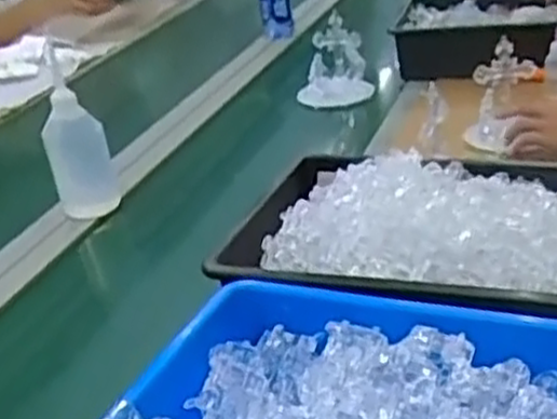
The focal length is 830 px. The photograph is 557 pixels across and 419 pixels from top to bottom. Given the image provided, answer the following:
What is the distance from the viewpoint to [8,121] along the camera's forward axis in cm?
157.0

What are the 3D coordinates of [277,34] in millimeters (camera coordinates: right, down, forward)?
(4, -408, 2016)

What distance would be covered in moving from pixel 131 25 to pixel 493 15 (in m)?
0.999

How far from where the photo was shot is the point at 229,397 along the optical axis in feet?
2.035

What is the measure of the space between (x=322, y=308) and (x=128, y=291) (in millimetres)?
573

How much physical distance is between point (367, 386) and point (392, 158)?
11.32 inches

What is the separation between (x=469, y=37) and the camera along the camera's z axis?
1.415 metres

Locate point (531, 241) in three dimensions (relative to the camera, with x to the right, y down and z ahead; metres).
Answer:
(0.216, 0.026, 0.689)

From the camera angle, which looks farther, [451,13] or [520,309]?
[451,13]

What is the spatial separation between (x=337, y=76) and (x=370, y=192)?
82.6 cm

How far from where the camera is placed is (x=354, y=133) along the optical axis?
154.0 cm

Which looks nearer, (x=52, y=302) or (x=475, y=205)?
(x=475, y=205)

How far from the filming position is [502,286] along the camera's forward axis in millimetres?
654

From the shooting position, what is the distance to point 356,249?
74.1 cm

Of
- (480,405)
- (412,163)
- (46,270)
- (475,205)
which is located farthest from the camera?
(46,270)

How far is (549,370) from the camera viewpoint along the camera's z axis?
0.595 metres

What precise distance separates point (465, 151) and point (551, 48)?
0.270 m

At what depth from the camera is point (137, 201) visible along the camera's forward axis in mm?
1196

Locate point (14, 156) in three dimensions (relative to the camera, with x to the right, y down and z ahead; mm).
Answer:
(-472, -92, 1579)

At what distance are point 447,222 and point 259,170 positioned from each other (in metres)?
1.120

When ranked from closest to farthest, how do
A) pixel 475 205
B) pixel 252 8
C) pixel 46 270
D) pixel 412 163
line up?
pixel 475 205 < pixel 412 163 < pixel 46 270 < pixel 252 8

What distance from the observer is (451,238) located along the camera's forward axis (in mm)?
694

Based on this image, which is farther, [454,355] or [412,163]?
[412,163]
